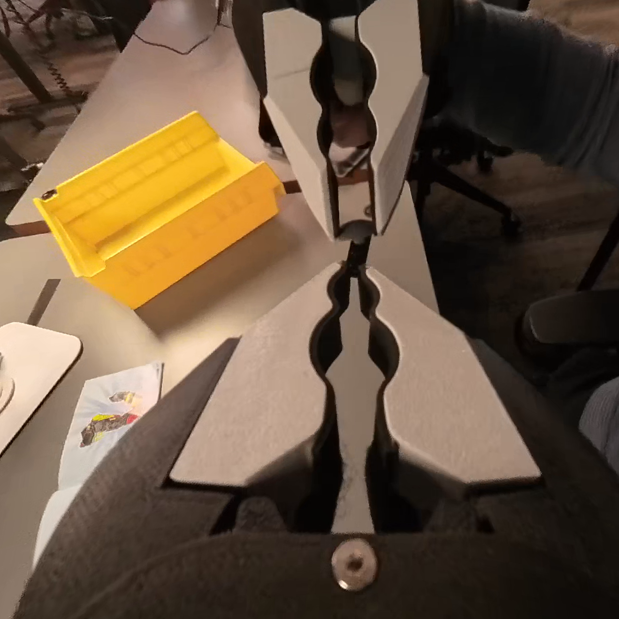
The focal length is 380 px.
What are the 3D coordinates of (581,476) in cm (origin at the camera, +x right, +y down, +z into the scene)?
(4.7, 2.9, 5.9)

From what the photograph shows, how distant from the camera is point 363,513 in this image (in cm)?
35.5

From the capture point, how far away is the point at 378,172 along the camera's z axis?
139 millimetres

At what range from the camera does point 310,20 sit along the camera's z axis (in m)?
0.158

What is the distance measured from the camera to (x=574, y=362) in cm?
44.1

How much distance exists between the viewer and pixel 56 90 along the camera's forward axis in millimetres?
3052

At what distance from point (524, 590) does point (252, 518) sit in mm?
39

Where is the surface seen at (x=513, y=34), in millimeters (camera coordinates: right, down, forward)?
(142, -186, 237)

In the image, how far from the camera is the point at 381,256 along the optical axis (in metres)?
0.534

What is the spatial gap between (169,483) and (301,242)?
53.8 centimetres

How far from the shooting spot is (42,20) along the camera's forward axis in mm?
3983

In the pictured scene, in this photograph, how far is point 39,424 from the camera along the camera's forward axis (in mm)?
512

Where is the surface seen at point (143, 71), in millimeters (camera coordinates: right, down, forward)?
(-428, -648, 1106)

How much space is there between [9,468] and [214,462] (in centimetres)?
54.4

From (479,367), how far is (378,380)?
0.354m

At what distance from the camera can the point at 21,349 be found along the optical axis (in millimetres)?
591
